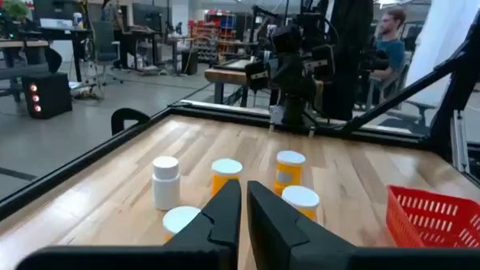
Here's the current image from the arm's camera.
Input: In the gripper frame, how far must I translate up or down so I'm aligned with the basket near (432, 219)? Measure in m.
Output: down by 0.163
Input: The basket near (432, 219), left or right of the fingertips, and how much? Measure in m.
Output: right by 0.285
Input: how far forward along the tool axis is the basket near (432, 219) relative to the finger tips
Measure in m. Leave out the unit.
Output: 0.214
